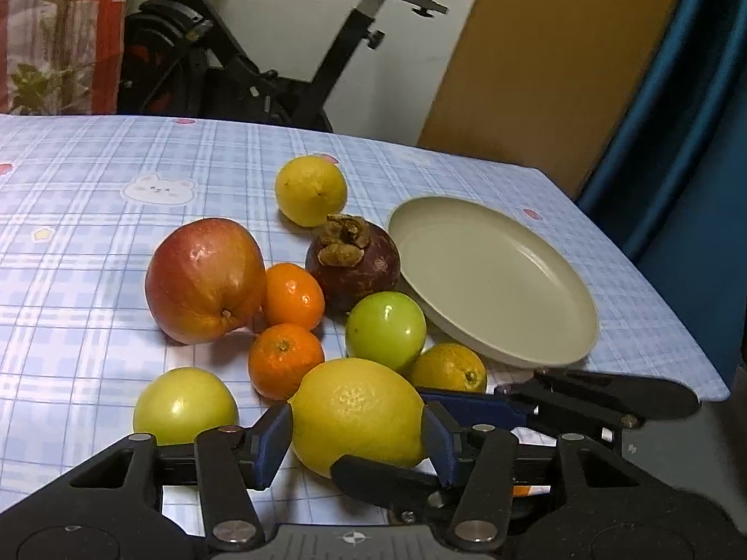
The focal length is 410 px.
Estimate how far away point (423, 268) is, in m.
0.314
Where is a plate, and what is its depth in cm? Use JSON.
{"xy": [482, 276], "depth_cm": 33.6}
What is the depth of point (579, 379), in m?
0.171
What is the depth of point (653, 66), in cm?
46.5
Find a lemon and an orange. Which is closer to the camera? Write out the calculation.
Lemon: at (354, 407), depth ≈ 14.8 cm
Orange: at (284, 353), depth ≈ 19.3 cm
Depths: 14.8 < 19.3
Closer: lemon
